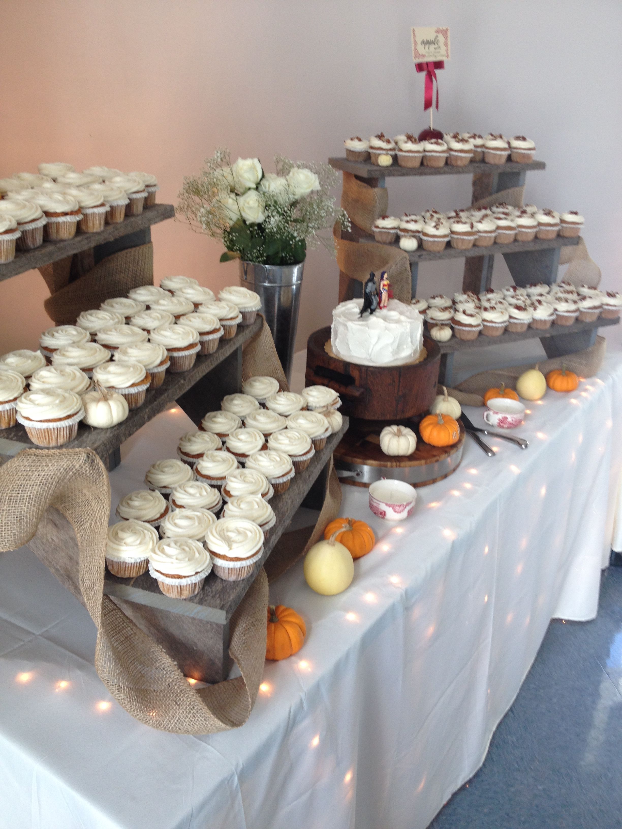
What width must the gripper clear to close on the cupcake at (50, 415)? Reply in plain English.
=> The width across the cupcake at (50, 415) works out to 0.08 meters.
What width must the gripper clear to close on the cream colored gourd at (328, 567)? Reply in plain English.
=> The width across the cream colored gourd at (328, 567) works out to 0.08 meters.
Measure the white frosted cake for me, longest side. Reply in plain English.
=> Measured end to end, the white frosted cake is approximately 0.17 meters.
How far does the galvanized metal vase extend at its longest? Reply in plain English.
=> Along its longest axis, the galvanized metal vase measures 0.23 meters.
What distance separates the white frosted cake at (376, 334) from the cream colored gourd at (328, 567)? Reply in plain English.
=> The Euclidean distance from the white frosted cake at (376, 334) to the cream colored gourd at (328, 567) measures 0.52 meters.
